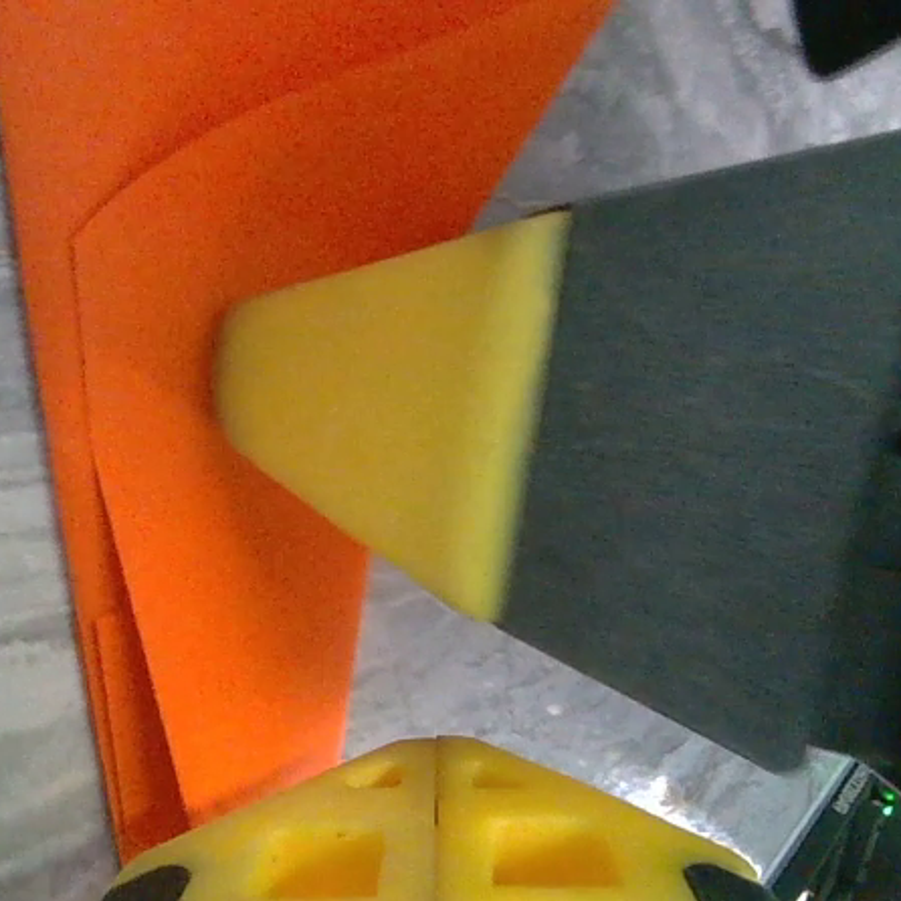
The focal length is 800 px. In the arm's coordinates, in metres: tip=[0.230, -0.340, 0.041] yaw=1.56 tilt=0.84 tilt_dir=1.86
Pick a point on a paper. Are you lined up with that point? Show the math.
Paper: at (231, 607)
Spot straight below the gripper: (302, 712)
Error right in the picture ≈ -0.010 m
Error up in the picture ≈ 0.019 m
Picture right, in the arm's axes = (cos(yaw), sin(yaw)) = (cos(1.56), sin(1.56)) = (0.011, 1.000)
Picture up, in the arm's axes = (-sin(yaw), cos(yaw)) = (-1.000, 0.011)
Move = error right * picture right + error up * picture up = -0.010 * (0.011, 1.000) + 0.019 * (-1.000, 0.011) = (-0.019, -0.010) m
Goal = tip + move = (0.230, -0.340) + (-0.019, -0.010) = (0.211, -0.350) m
Distance to move = sqrt((-0.019)^2 + (-0.010)^2) = 0.021 m
Lined up (within 0.02 m)? 0.021 >= 0.02, so no
